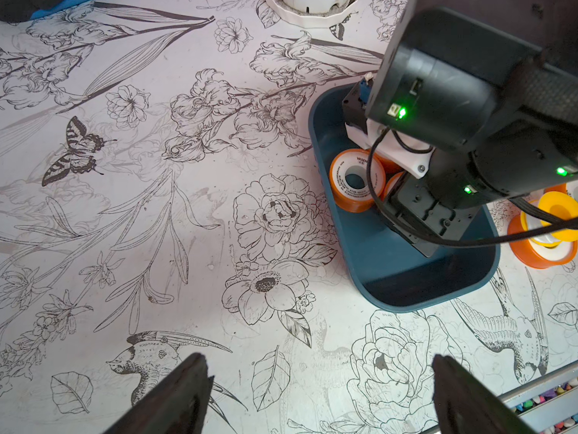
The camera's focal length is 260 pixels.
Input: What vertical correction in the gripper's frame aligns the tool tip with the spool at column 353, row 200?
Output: down by 2.8 cm
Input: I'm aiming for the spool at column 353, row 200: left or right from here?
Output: right
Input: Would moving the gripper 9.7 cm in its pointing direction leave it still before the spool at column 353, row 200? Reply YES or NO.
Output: YES
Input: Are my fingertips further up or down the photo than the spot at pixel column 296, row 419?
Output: up
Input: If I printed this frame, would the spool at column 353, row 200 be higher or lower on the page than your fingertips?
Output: higher
